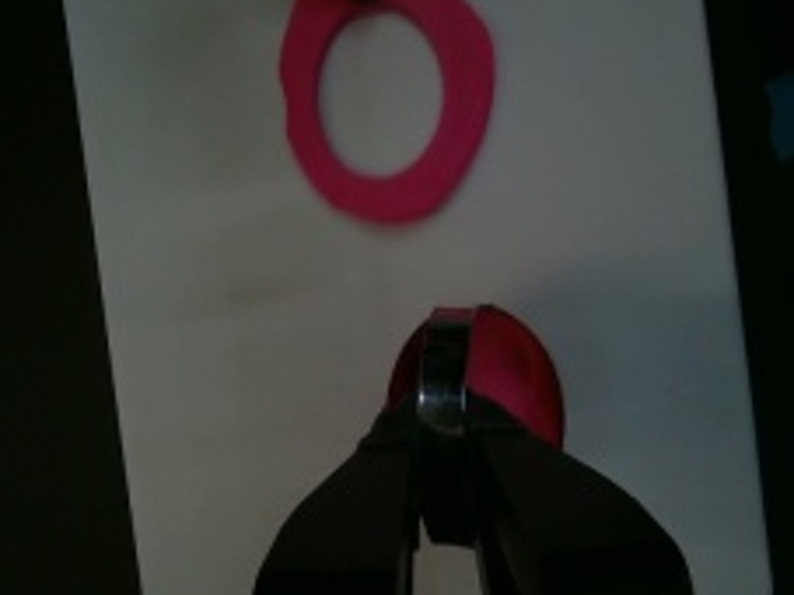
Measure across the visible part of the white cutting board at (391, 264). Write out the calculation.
True size ≈ 24.8 cm
Edge pixels: (105, 300), (726, 223)
Size in pixels = √((726 - 105)² + (300 - 223)²) = 626 px
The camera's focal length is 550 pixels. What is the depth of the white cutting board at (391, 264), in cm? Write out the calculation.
Distance from the camera = focal length · true size / size in pixels = 550 · 24.8 / 626 = 21.8 cm
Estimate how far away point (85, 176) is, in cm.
23.3
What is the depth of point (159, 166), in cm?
22.8
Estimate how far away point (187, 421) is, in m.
0.23
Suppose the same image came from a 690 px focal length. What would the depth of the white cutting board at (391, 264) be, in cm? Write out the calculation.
Distance from the camera = focal length · true size / size in pixels = 690 · 24.8 / 626 = 27.3 cm
